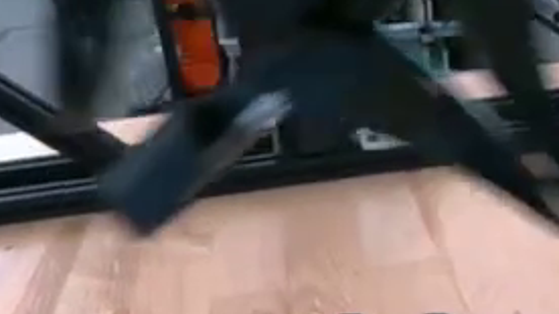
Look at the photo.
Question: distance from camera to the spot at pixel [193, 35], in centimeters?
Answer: about 250.3 centimeters

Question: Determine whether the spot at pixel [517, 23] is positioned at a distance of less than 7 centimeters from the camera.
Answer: no

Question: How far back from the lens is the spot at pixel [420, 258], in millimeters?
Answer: about 394 millimeters

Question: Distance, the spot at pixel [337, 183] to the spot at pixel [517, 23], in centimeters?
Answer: about 34.3 centimeters

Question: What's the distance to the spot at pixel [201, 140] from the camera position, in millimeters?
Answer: about 173 millimeters

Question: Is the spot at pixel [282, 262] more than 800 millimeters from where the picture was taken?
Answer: no

